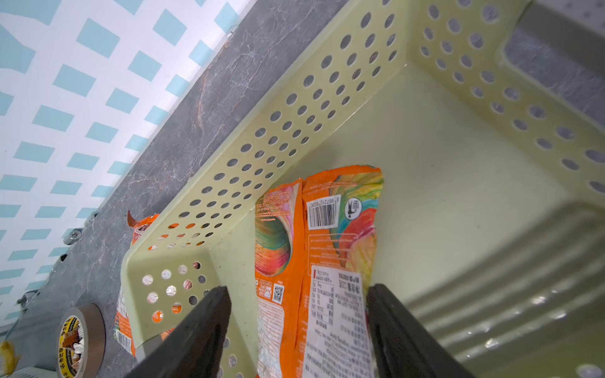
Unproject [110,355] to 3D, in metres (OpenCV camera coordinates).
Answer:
(-0.268, 0.230, 0.303)

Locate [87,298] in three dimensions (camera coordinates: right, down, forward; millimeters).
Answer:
(-348, 176, 348)

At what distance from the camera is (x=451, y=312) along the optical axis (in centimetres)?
14.4

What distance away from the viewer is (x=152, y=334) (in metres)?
0.160

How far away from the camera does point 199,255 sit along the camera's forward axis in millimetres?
228

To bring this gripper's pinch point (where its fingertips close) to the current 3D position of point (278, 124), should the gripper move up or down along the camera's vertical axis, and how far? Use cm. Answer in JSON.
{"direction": "up", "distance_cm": 9.0}

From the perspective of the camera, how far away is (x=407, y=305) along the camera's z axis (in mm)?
156

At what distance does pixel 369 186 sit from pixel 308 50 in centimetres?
8.2

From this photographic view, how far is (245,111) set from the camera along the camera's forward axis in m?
0.250

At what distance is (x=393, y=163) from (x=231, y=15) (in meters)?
0.303

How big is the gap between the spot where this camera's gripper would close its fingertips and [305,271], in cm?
3.8

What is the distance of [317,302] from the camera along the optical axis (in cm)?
11.9

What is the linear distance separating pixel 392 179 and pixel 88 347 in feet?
1.465

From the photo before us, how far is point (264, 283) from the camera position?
16.3 centimetres

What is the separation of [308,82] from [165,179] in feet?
0.848

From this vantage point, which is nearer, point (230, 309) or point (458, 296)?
point (230, 309)

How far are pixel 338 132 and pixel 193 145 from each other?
0.196 metres

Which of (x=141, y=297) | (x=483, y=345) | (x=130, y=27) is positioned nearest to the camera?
(x=483, y=345)

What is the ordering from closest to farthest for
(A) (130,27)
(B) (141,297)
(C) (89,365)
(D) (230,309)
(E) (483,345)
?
(D) (230,309), (E) (483,345), (B) (141,297), (A) (130,27), (C) (89,365)

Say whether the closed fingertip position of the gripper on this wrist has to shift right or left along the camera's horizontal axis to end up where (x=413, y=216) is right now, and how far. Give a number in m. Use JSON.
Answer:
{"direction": "right", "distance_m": 0.087}

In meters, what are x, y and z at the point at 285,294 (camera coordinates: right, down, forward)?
(-0.008, 0.069, 0.141)

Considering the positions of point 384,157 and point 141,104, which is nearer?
point 384,157

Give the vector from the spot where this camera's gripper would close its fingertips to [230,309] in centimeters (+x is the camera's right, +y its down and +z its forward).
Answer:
(-3.4, 0.6, 0.8)

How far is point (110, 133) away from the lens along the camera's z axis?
1.082 ft

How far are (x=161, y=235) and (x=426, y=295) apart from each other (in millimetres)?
209

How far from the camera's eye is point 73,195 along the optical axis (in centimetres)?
36.8
